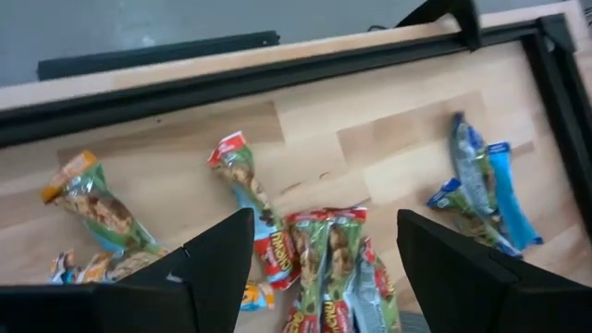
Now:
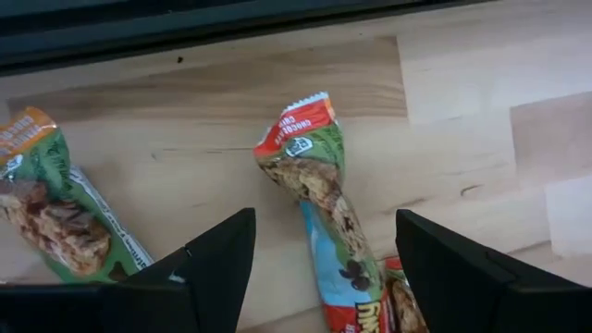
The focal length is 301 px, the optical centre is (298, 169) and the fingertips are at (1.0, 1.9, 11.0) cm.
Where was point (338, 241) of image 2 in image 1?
[255, 200]
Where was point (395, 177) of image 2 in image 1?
[283, 172]
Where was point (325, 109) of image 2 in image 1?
[240, 139]
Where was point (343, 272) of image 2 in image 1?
[260, 217]
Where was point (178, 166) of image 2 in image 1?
[163, 177]
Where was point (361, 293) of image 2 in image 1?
[271, 228]
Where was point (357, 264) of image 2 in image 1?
[267, 211]
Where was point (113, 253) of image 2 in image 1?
[134, 226]
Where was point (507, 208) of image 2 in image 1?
[345, 183]
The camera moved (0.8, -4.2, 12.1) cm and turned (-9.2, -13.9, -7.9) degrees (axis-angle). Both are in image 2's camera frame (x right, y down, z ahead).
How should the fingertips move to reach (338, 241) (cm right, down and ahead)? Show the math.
Match in image 1: (255, 200)
Lens distortion: small
Corrected for the turn = (255, 200) rotated by (9.2, 13.9, 7.9) degrees = (328, 150)
Shift in y = 150 − 241 = -91 px
Pixels from centre = 150 − 169 = -19 px
Depth = (focal length × move down − pixels from centre × move ahead) / shift = (301 × (-4.2) − (-19) × 12.1) / (-91) = (-1264.2 − (-229.9)) / (-91) = -1034.3 / (-91) = 11.4 cm
Right of the camera = (x − centre x) × depth / focal length = (338 − 298) × 11.4 / 301 = 1.5 cm
Down from the camera = (y − centre y) × depth / focal length = (241 − 169) × 11.4 / 301 = 2.7 cm
Offset = (right, down, depth) − fingertips = (1.5, 2.7, 11.4) − (1.0, 1.9, 11.0) = (0.5, 0.8, 0.4) cm
Would the fingertips close on that exact spot? yes
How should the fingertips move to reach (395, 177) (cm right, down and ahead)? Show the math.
Match in image 1: (283, 172)
Lens distortion: small
Corrected for the turn = (283, 172) rotated by (9.2, 13.9, 7.9) degrees = (360, 126)
Shift in y = 126 − 177 = -51 px
Pixels from centre = 126 − 169 = -43 px
Depth = (focal length × move down − pixels from centre × move ahead) / shift = (301 × (-4.2) − (-43) × 12.1) / (-51) = (-1264.2 − (-520.3)) / (-51) = -743.9 / (-51) = 14.6 cm
Right of the camera = (x − centre x) × depth / focal length = (395 − 298) × 14.6 / 301 = 4.7 cm
Down from the camera = (y − centre y) × depth / focal length = (177 − 169) × 14.6 / 301 = 0.4 cm
Offset = (right, down, depth) − fingertips = (4.7, 0.4, 14.6) − (1.0, 1.9, 11.0) = (3.7, -1.5, 3.6) cm
Would the fingertips close on that exact spot? no
